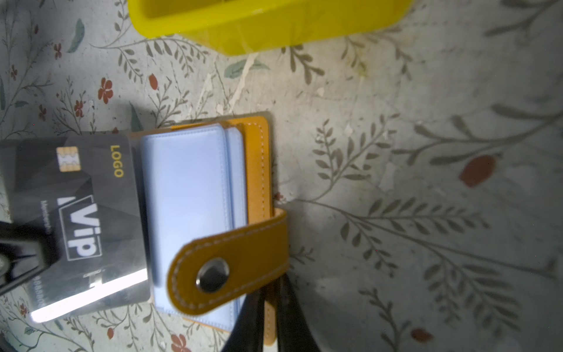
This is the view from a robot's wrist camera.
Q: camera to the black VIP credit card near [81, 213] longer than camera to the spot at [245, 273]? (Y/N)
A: Y
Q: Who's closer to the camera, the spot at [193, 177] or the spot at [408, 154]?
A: the spot at [408, 154]
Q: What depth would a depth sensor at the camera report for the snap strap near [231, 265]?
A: approximately 6.2 centimetres
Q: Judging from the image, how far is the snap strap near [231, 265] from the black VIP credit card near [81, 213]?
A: approximately 9.3 centimetres
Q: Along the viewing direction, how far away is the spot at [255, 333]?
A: approximately 6.1 centimetres
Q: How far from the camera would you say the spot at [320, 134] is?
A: approximately 8.4 centimetres
